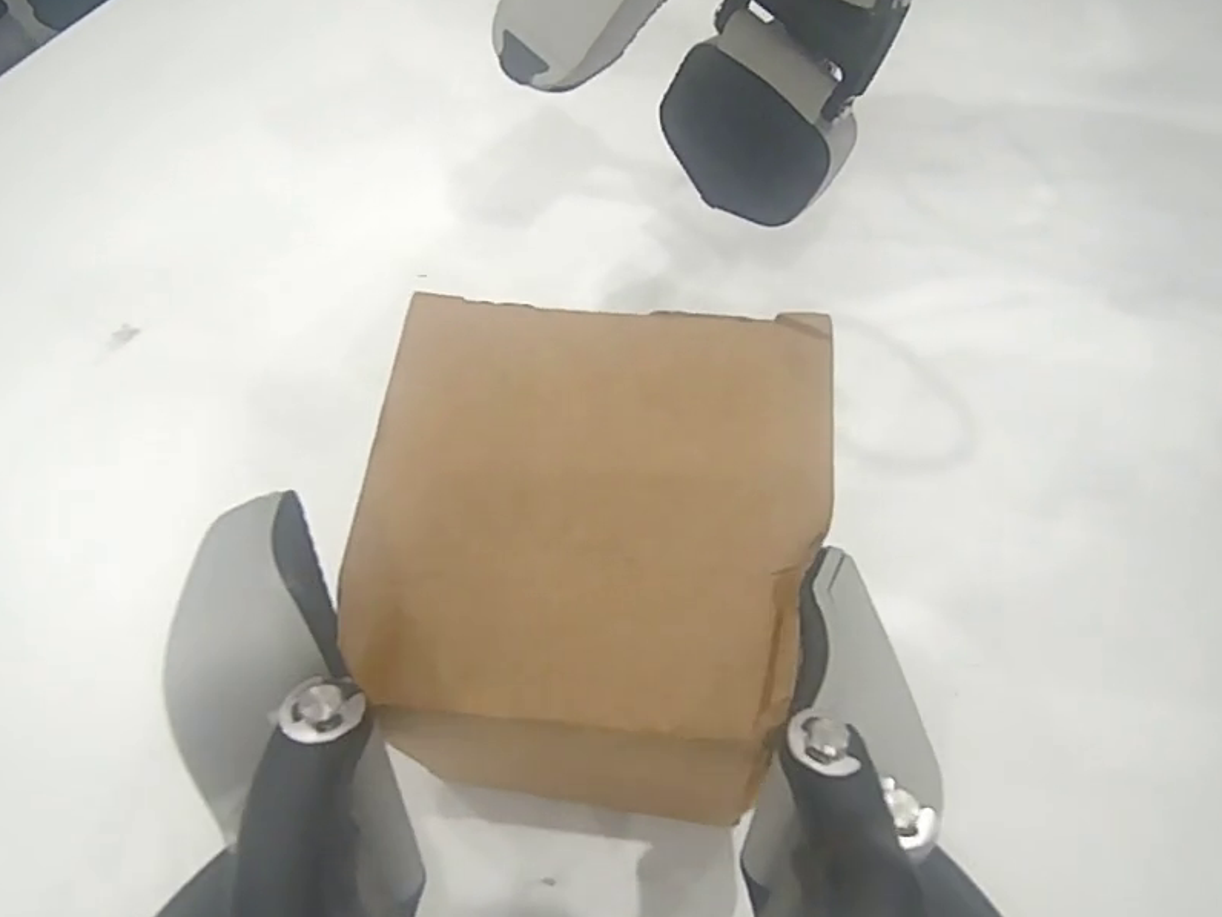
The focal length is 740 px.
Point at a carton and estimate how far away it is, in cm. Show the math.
Pixel: (597, 535)
Edges: (359, 497), (802, 578)
Apparent size = sqrt((802 - 359)**2 + (578 - 497)**2) = 450 px
Real size ~ 7.5 cm
Distance = focal length * real size / apparent size = 740 * 7.5 / 450 = 12.3 cm
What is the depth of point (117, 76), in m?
0.32
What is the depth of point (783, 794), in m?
0.09
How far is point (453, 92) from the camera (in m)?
0.32
